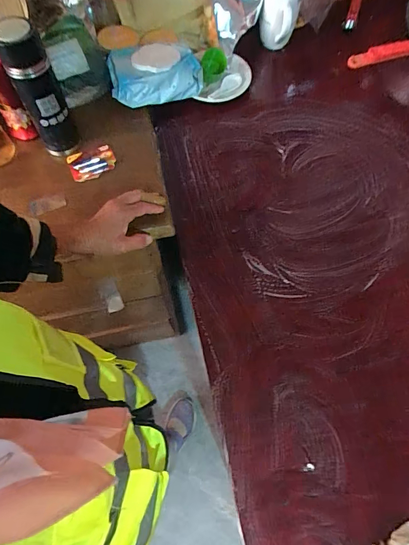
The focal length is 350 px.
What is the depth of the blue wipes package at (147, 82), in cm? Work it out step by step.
Edges: (110, 81), (201, 68)
True span ≈ 18.2 cm
Span in the image = √((201 − 110)² + (81 − 68)²) = 92 px
Depth = focal length × true span ÷ span in the image = 350 × 18.2 ÷ 92 = 69.2 cm
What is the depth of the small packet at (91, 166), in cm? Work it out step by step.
Edges: (70, 170), (115, 156)
True span ≈ 8.6 cm
Span in the image = √((115 − 70)² + (170 − 156)²) = 47 px
Depth = focal length × true span ÷ span in the image = 350 × 8.6 ÷ 47 = 64.0 cm
